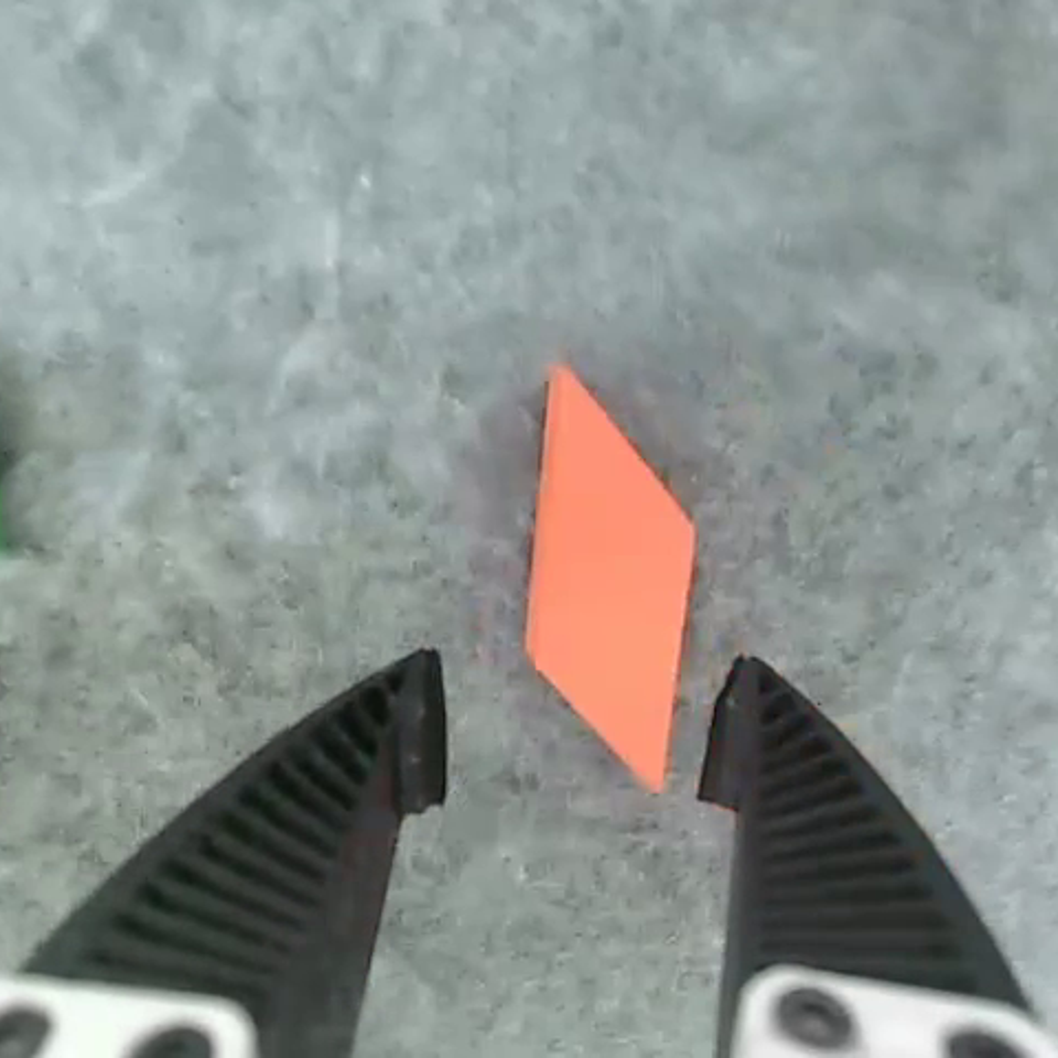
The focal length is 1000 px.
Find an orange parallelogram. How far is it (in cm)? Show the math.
Pixel: (611, 580)
Edge pixels: (531, 572), (693, 587)
Size in pixels = sqrt((693 - 531)**2 + (587 - 572)**2) = 163 px
Real size ~ 2.8 cm
Distance from the camera = focal length * real size / size in pixels = 1000 * 2.8 / 163 = 17.2 cm
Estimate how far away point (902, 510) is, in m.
0.181
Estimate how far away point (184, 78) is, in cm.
14.6
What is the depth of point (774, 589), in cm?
18.1
